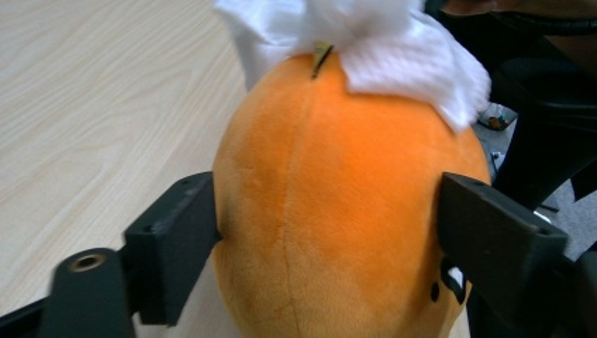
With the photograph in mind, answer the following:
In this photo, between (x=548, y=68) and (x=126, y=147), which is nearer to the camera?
(x=126, y=147)

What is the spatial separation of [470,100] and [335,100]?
0.06 meters

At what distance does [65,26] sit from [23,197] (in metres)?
0.21

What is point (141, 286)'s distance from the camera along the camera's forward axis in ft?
0.21

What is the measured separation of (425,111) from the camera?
96 mm

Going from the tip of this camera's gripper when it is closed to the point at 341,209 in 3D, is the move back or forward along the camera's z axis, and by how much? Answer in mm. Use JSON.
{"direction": "back", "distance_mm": 32}

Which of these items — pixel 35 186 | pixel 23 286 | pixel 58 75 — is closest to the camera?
pixel 23 286

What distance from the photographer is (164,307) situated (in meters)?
0.07

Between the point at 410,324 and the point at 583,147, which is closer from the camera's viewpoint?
the point at 410,324

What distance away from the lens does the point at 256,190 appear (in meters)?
0.09

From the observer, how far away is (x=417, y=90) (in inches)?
3.72

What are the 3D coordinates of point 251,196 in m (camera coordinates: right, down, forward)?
(-0.014, 0.008, 0.088)

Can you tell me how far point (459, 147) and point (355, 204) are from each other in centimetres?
4.5

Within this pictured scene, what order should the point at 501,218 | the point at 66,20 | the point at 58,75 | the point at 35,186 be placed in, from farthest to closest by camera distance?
the point at 66,20
the point at 58,75
the point at 35,186
the point at 501,218

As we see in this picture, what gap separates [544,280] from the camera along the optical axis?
0.206 feet

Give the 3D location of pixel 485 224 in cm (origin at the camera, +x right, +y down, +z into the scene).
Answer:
(4.6, 1.4, 7.4)

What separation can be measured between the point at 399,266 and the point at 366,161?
0.03 metres

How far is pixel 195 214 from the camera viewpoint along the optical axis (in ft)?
0.26

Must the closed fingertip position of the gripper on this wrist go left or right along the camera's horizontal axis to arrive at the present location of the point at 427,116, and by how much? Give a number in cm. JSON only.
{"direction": "right", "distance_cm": 3.1}

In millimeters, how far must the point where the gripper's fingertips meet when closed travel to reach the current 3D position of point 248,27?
76

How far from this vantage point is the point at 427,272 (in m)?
0.09

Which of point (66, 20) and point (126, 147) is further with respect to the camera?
point (66, 20)

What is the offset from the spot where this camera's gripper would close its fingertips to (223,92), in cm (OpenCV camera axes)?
(-7.4, -7.3, 14.8)

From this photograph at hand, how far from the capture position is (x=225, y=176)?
0.317ft

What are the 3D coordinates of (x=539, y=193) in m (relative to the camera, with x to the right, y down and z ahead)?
(0.298, 0.030, 0.373)

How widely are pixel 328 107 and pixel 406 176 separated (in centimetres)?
3.1

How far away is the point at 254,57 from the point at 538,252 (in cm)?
11.9
